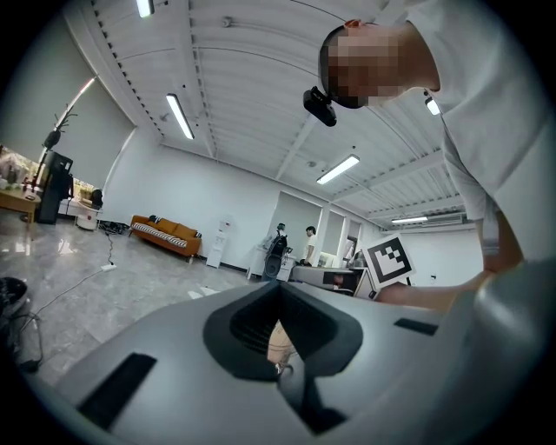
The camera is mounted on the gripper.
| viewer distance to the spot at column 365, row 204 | 3.8 metres |
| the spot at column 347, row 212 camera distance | 4.4 metres |
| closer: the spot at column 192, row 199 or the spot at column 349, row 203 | The spot at column 192, row 199 |
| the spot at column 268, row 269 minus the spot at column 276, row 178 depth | -1.0 metres |
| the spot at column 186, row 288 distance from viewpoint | 1.5 metres |
